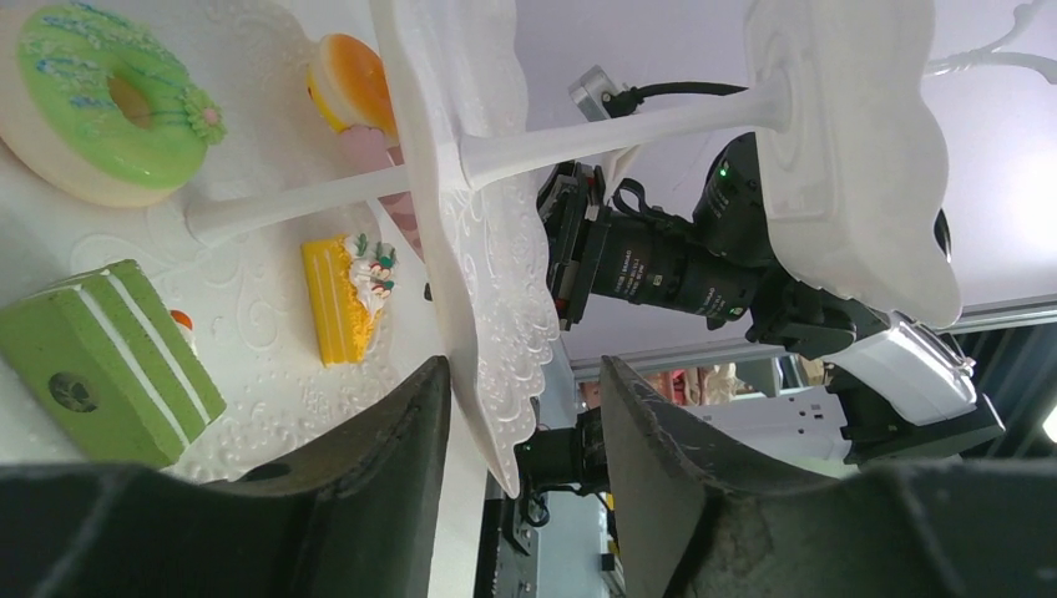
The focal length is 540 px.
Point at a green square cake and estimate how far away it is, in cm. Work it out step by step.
Position in the image: (104, 361)
Opposite edges: (55, 285), (167, 465)
Apparent size = √((167 − 55)² + (465 − 285)²) = 212 px
Real size ≈ 6.4 cm
Depth = focal length × real size ÷ apparent size = 540 × 6.4 ÷ 212 = 16.3 cm
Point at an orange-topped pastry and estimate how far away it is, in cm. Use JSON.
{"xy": [347, 74], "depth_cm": 30.5}
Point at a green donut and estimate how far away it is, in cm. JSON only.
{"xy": [122, 105], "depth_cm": 18.6}
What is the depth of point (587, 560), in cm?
87.9
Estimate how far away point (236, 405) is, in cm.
24.3
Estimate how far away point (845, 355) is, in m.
0.386
